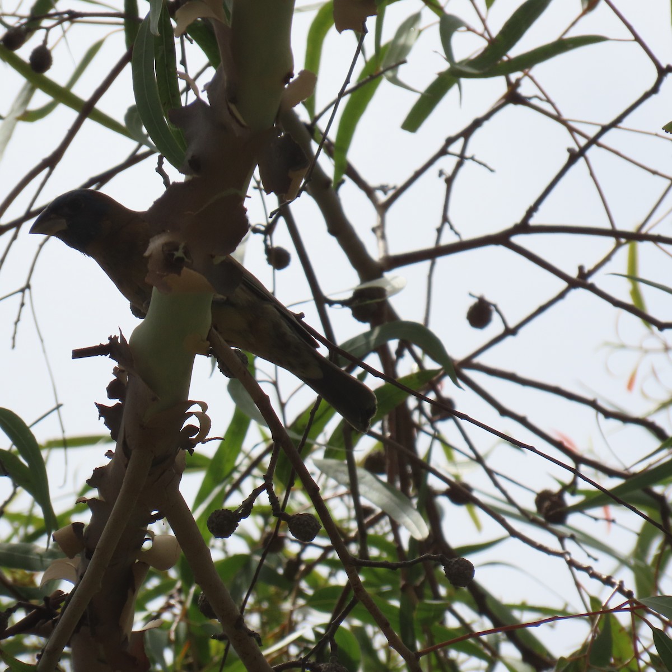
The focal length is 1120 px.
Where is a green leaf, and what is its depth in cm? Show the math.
Pixel: (527, 57)
Edges: (453, 74), (606, 37)
Apparent size = √((606 − 453)² + (74 − 37)²) = 157 px
Physical size ≈ 6.0 cm
Depth = focal length × physical size ÷ apparent size = 1120 × 6.0 ÷ 157 = 42.8 cm
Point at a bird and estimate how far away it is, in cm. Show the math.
Pixel: (229, 309)
Edges: (51, 202), (374, 404)
Apparent size = √((374 − 51)² + (404 − 202)²) = 381 px
Physical size ≈ 16.2 cm
Depth = focal length × physical size ÷ apparent size = 1120 × 16.2 ÷ 381 = 47.6 cm
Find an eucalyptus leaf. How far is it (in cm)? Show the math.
Pixel: (379, 495)
Edges: (313, 460), (429, 530)
Apparent size = √((429 − 313)² + (530 − 460)²) = 135 px
Physical size ≈ 5.1 cm
Depth = focal length × physical size ÷ apparent size = 1120 × 5.1 ÷ 135 = 42.3 cm
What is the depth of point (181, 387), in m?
0.29
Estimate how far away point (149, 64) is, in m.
0.35
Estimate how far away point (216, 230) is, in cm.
27.7
